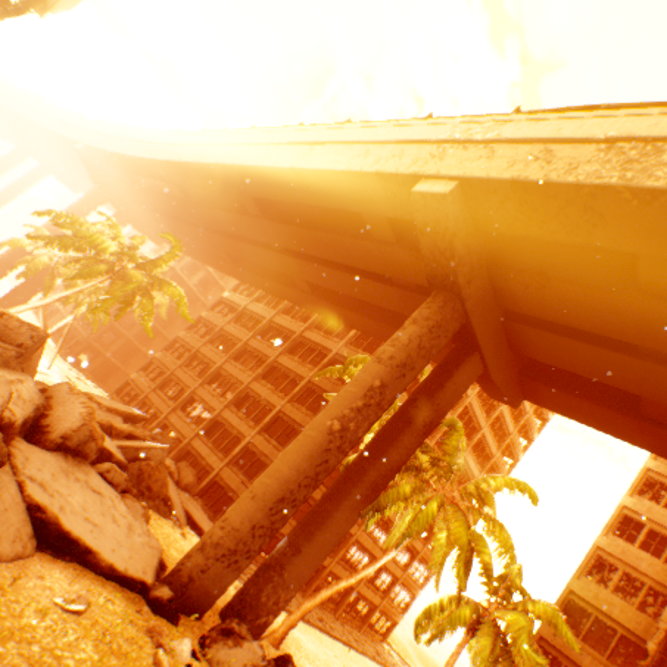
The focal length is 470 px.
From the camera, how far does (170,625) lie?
11.9 m

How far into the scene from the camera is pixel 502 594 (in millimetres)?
14283

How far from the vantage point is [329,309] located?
32936 millimetres

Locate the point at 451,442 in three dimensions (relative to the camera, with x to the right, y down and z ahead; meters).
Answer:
(4.63, 4.27, 17.66)

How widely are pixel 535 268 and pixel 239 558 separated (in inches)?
528

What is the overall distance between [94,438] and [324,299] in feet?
65.5

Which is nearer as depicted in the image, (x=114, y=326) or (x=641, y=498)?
(x=641, y=498)

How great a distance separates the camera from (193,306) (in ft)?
204

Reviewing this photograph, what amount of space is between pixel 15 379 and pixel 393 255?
14.4 metres

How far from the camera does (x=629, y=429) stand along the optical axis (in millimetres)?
17160

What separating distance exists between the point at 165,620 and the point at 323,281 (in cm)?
2118

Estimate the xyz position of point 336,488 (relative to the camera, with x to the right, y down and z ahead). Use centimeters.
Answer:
(15, 567, 1681)

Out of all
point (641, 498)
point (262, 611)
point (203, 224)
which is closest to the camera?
point (262, 611)

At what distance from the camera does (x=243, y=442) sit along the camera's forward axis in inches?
1319

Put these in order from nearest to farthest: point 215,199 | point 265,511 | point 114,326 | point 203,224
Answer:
point 265,511, point 215,199, point 203,224, point 114,326

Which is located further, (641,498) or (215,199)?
(215,199)

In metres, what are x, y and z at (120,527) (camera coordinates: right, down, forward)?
(-5.80, 5.39, 13.23)

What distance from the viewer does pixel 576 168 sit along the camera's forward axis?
12.3m

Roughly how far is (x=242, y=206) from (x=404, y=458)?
857 inches

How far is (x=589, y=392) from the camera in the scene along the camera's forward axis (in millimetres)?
18158

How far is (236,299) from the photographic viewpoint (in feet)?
163

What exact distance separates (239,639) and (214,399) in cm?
2740

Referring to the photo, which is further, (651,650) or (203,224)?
(203,224)
